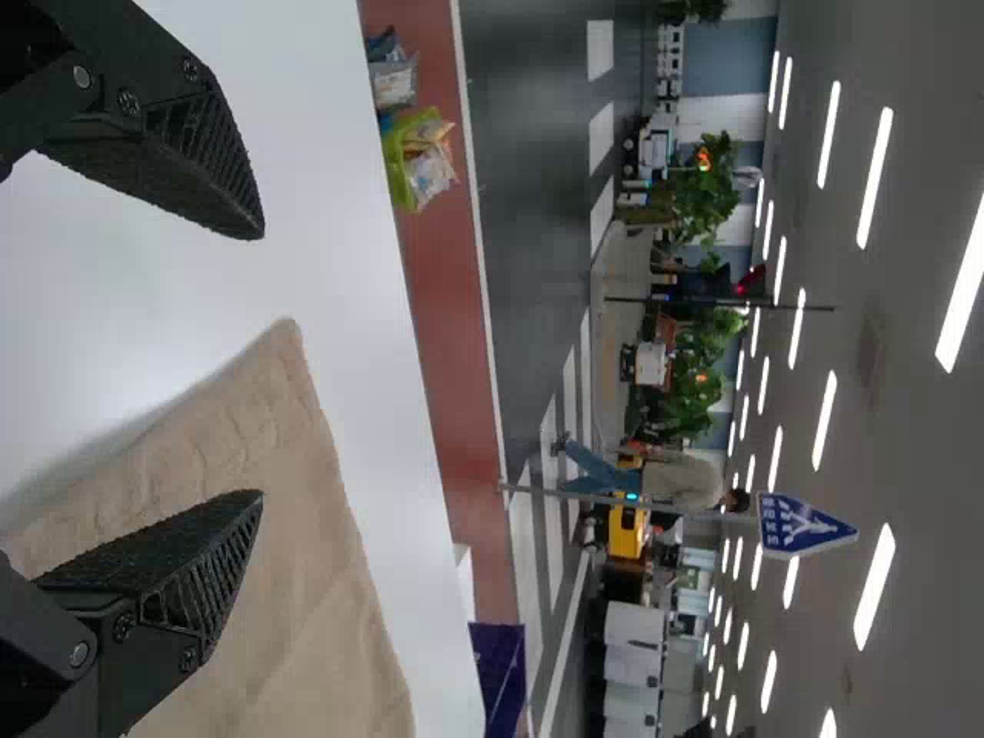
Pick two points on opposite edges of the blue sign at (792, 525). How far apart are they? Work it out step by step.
True size: about 47.8 cm
Edges: (760, 525), (852, 525)
Size in pixels = 852 - 760 = 92 px
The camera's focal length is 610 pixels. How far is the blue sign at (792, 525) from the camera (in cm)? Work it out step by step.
Depth = focal length * true size / size in pixels = 610 * 47.8 / 92 = 316.9 cm
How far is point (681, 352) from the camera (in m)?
11.679
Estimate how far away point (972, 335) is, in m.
3.547
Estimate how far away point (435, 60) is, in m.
2.549
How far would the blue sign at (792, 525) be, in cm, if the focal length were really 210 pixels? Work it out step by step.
Depth = focal length * true size / size in pixels = 210 * 47.8 / 92 = 109.1 cm
